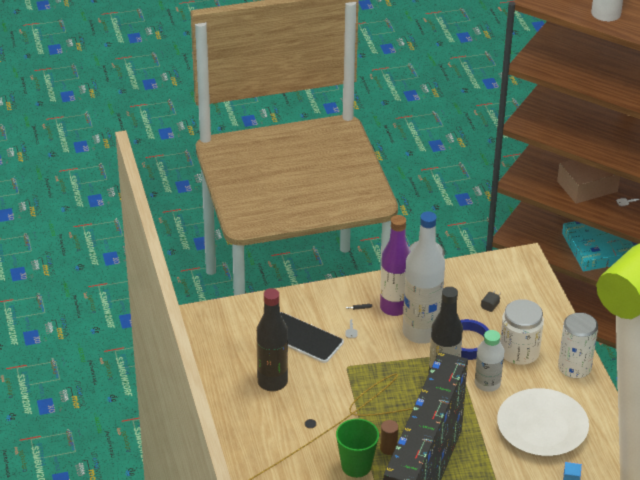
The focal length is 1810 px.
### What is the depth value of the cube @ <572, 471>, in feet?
Approx. 10.9 feet

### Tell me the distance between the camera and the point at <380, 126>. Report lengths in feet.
Approx. 17.9 feet

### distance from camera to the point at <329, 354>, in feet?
Approx. 11.7 feet

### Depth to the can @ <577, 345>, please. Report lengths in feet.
Approx. 11.4 feet

